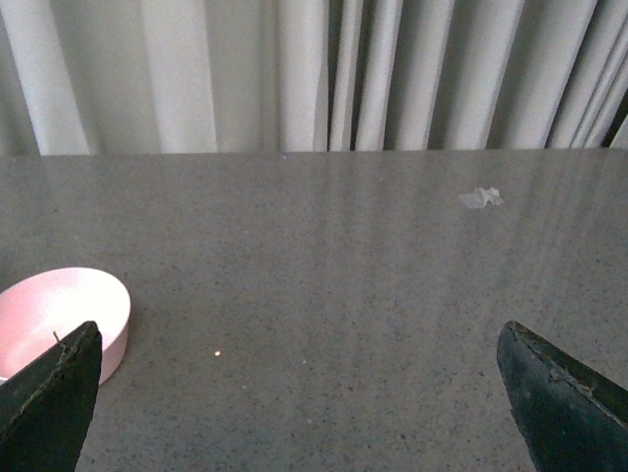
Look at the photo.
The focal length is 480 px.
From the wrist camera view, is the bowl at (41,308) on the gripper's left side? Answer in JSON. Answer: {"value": true}
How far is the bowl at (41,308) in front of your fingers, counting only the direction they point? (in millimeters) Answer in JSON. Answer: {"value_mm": 244}
